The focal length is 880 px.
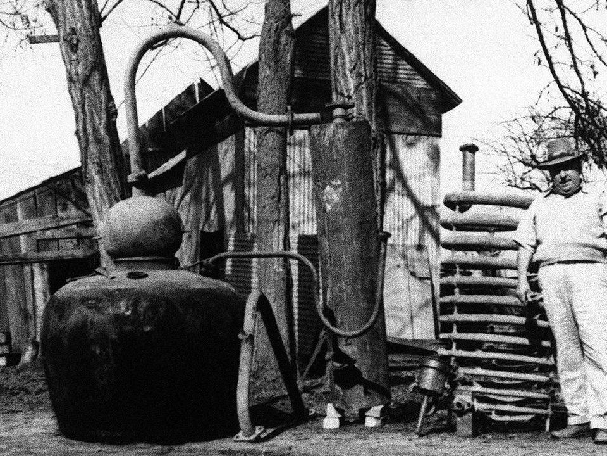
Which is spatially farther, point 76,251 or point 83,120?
point 76,251

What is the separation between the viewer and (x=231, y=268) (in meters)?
13.6

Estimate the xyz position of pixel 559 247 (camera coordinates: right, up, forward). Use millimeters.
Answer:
(1846, -144, 6330)

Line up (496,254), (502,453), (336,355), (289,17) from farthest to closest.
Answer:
(289,17) > (496,254) > (336,355) > (502,453)

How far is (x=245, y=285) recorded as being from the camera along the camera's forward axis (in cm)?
1322

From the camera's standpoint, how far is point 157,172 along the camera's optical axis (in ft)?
60.8

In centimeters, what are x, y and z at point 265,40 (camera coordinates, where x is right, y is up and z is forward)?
(-46, 227, 1058)

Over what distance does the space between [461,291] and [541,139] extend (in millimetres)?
10149

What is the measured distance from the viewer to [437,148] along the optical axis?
49.8 feet

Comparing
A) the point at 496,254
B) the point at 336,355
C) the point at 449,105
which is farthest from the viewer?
the point at 449,105

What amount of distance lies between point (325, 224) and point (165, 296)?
1.52m

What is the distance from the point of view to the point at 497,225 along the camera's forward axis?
265 inches

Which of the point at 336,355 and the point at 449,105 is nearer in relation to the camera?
the point at 336,355

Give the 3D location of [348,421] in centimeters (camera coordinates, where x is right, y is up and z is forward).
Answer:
(35, -151, 683)

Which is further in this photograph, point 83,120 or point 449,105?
point 449,105

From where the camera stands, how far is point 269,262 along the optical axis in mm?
10342

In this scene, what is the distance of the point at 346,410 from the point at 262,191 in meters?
4.31

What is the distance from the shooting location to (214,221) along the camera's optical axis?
15.4 metres

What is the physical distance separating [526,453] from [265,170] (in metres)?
5.67

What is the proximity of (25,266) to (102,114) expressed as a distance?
5.06 m

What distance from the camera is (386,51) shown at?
15328mm

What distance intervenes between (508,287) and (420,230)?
7.98 m

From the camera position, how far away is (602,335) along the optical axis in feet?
20.1
